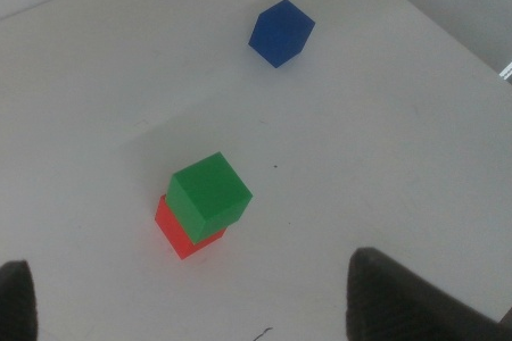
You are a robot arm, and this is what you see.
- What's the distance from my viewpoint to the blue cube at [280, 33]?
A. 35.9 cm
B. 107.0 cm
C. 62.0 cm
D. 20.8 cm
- C. 62.0 cm
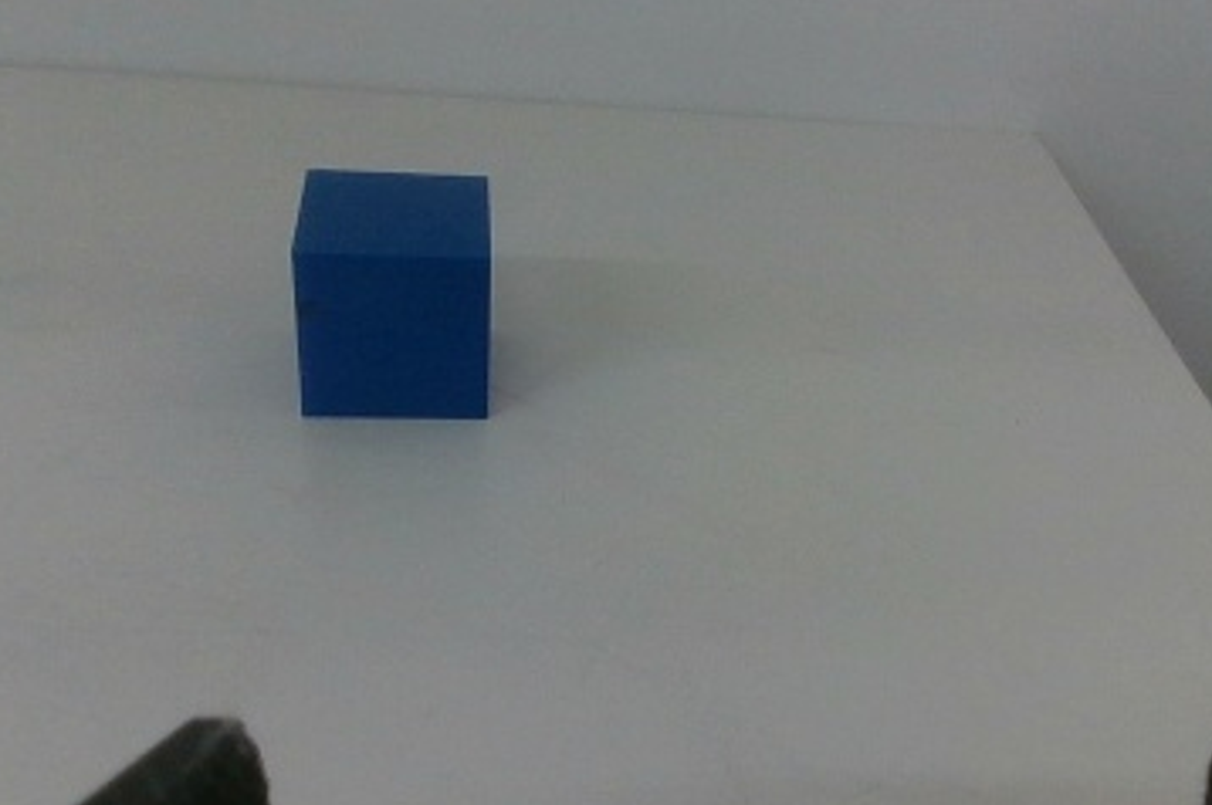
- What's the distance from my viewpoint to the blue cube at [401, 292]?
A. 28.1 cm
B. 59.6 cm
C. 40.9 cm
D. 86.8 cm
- C. 40.9 cm
